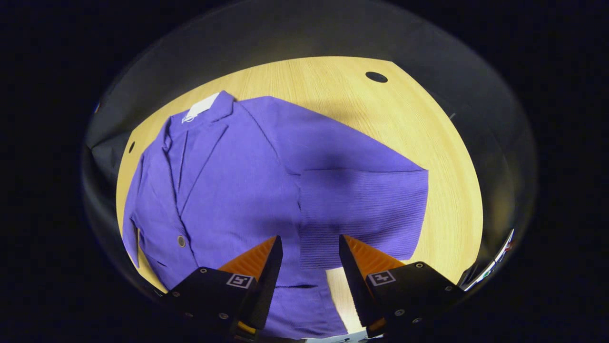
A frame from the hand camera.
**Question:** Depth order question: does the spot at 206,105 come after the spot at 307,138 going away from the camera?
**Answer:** yes

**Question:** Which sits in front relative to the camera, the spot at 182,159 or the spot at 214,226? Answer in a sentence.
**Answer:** Of the spot at 182,159 and the spot at 214,226, the lower depth value goes to the spot at 214,226.

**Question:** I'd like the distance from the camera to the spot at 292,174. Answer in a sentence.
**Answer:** In camera coordinates, the spot at 292,174 has a depth of 193mm.

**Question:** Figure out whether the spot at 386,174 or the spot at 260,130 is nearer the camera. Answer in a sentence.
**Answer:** For the spot at 260,130 versus the spot at 386,174, closer to the camera is the spot at 386,174.

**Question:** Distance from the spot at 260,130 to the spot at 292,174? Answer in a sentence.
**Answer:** Going straight from the spot at 292,174 to the spot at 260,130 covers 95mm.

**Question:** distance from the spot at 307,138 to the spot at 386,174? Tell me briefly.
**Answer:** Straight-line distance, the spot at 307,138 to the spot at 386,174: 122mm.

